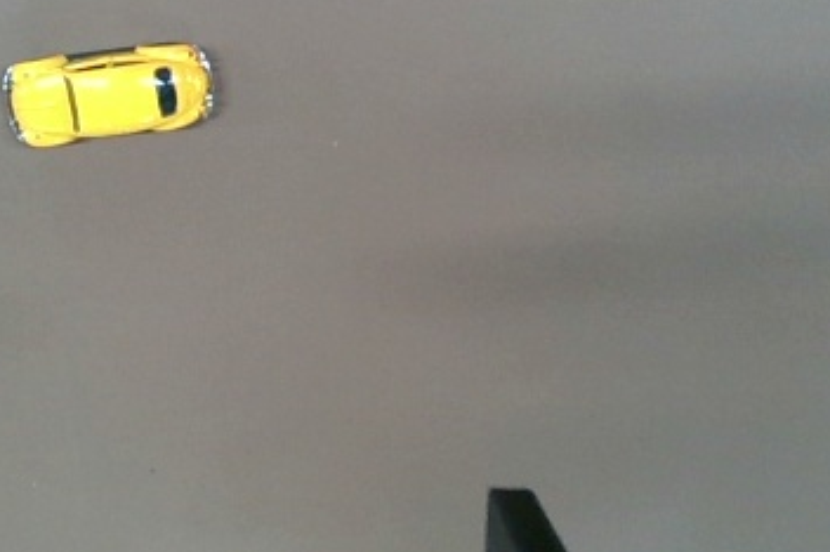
Q: How far is the yellow beetle car from me, looking through this camera?
A: 18.7 inches
Q: Sideways distance, fingertips to the yellow beetle car?
A: Left: 2.7 inches
